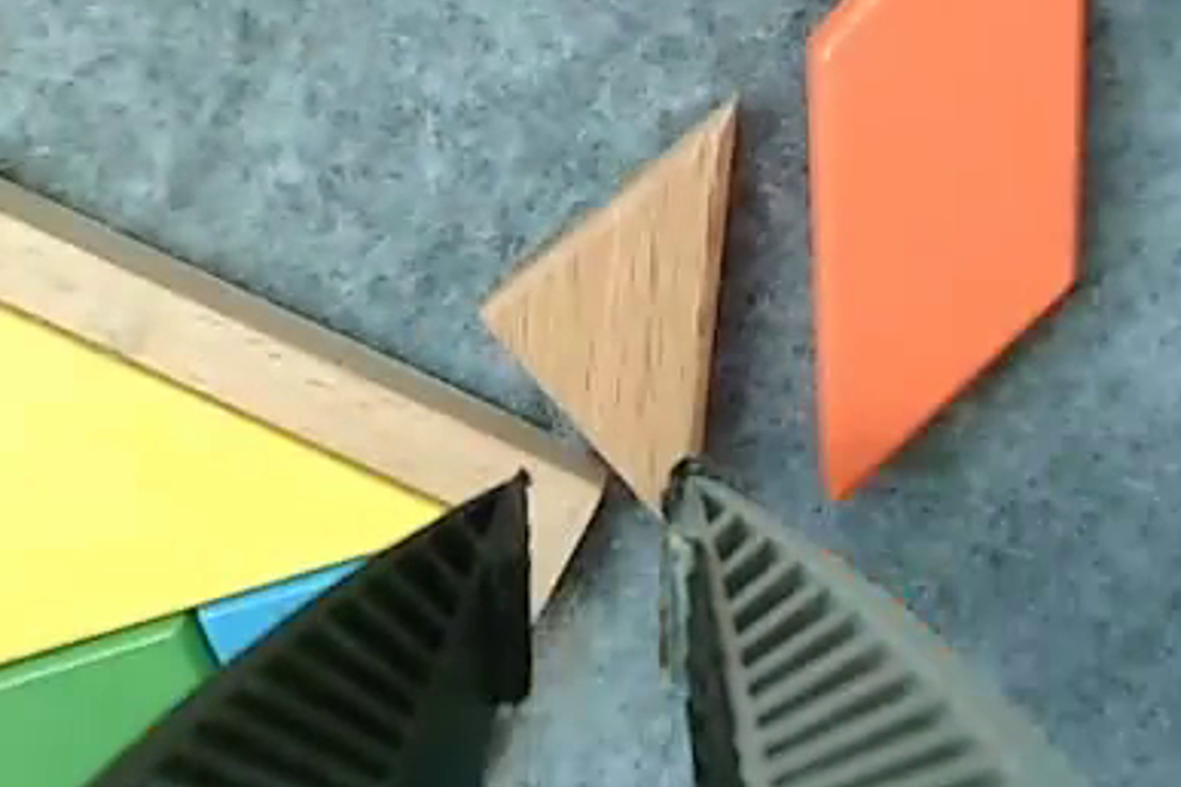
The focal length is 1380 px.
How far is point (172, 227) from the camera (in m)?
0.148
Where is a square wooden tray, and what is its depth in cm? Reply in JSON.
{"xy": [96, 285], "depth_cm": 14.2}
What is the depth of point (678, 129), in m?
0.141
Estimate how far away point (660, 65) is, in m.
0.139
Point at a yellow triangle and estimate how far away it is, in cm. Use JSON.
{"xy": [35, 459], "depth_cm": 14.8}
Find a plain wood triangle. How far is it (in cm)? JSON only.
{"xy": [639, 309], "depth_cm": 13.7}
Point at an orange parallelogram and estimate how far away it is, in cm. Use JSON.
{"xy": [947, 135], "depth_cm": 13.0}
